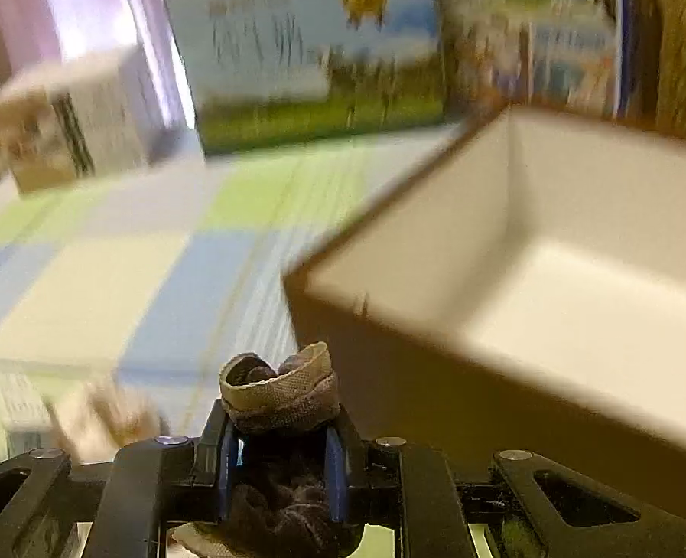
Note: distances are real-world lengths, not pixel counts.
> Next, the distance between point x=523, y=141 and point x=556, y=226.
~7.2cm.
> Does point x=523, y=141 sit beyond the 24cm mark from the camera?
Yes.
> For this image, is the camera closer to point x=615, y=57 or not, when compared with point x=237, y=412?
No.
